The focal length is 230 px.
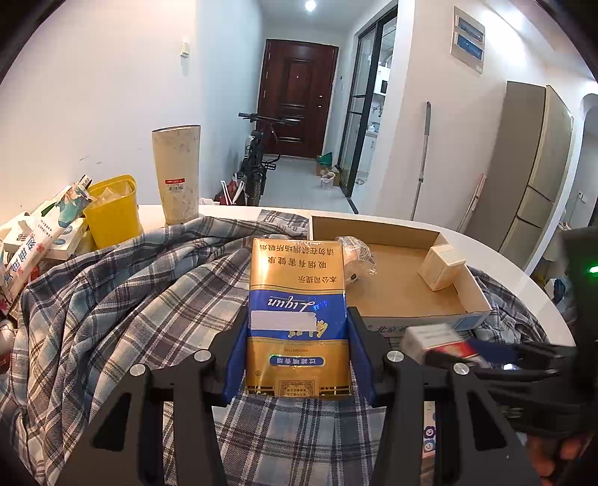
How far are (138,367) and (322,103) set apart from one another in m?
4.18

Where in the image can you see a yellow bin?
[112,213]

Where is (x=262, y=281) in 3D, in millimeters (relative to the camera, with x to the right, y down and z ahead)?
(-18, 14, 111)

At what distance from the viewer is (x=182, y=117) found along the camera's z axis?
0.97 metres

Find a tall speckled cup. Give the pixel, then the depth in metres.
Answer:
(178, 172), 0.304 metres

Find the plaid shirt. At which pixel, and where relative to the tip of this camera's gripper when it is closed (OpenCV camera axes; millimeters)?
(131, 299), offset (-170, 13, 54)

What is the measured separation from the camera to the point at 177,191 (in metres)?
0.32

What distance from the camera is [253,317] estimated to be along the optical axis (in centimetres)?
10.2

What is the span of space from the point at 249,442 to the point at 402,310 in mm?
225

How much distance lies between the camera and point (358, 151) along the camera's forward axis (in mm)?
2304

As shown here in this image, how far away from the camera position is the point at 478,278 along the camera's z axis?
11.91 inches

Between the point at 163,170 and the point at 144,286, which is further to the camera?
the point at 163,170

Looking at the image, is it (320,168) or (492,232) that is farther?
(320,168)

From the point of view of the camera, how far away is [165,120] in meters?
0.81

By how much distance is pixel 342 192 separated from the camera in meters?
2.72

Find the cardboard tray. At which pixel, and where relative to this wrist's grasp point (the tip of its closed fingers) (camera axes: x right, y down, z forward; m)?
[407, 284], offset (0.155, 0.011, 0.168)

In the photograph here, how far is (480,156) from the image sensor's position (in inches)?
49.68

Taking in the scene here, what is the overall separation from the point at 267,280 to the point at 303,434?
0.432 feet

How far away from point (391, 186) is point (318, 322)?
154.5cm

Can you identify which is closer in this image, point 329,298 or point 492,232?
point 329,298

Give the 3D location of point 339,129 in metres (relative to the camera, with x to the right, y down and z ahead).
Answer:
(0.583, -1.736, 2.886)
